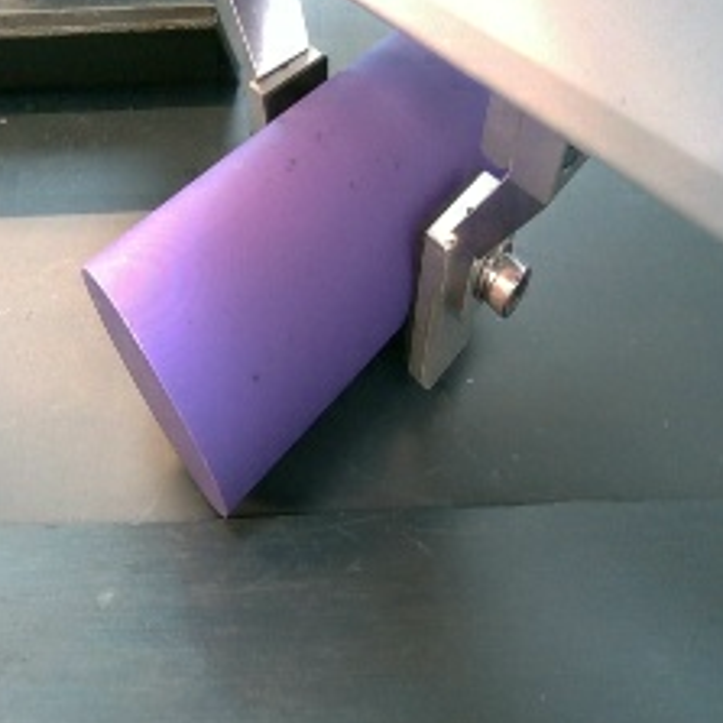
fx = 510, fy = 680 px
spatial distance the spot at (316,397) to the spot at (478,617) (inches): 2.1
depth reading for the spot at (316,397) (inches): 4.8
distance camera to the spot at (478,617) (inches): 3.5
